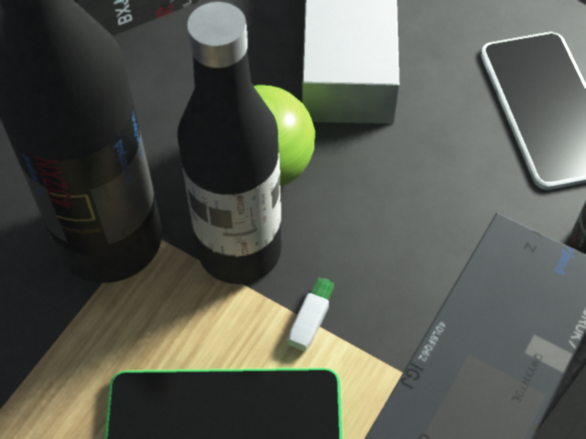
Q1. Identify the one closer to the camera: the phone located at column 542, row 105 or the plug located at column 310, row 315.
A1. the plug

Q2. Identify the one closer to the camera: pixel column 577, row 356 or the bottle located at column 229, row 153.
A2. the bottle located at column 229, row 153

Q3. Identify the one closer to the camera: pixel column 136, row 244 or pixel column 528, row 331.
A3. pixel column 528, row 331

Q4. Identify the one closer to the camera: pixel column 112, row 412 or pixel column 171, row 95.
A4. pixel column 112, row 412

